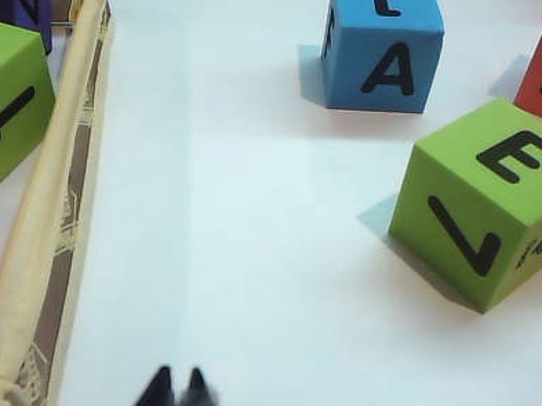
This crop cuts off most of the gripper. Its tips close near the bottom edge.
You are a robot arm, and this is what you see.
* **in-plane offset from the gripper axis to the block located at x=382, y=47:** right: 7.6 cm, down: 2.7 cm
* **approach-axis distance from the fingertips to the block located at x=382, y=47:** 22.0 cm
